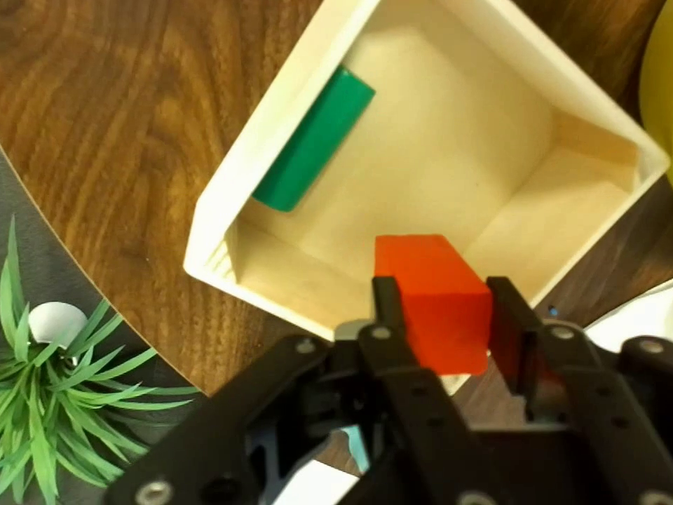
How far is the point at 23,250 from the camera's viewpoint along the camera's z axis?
2.857 feet

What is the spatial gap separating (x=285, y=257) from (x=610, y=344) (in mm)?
213

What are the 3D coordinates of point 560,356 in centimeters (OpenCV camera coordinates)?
(5.0, 2.3, 11.4)

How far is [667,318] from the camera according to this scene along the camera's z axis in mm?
307

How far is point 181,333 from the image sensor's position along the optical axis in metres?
0.265

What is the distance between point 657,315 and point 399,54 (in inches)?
8.84

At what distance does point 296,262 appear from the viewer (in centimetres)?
23.6

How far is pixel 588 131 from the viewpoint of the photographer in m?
0.212

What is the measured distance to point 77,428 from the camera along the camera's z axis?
0.828 meters

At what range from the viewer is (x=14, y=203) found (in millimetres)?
832

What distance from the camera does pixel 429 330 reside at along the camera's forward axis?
158 mm

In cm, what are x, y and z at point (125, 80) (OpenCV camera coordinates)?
(-8.3, -6.8, 20.5)

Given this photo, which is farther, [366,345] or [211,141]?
[211,141]

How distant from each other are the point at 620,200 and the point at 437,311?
0.097m

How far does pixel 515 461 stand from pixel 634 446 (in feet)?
0.060

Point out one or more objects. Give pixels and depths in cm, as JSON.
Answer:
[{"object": "orange block", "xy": [437, 308], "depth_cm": 15.6}, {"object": "light tan wooden box", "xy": [271, 126], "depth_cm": 17.0}, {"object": "green block", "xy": [315, 139], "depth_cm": 19.9}]

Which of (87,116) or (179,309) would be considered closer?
(87,116)

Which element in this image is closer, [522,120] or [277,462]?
[277,462]
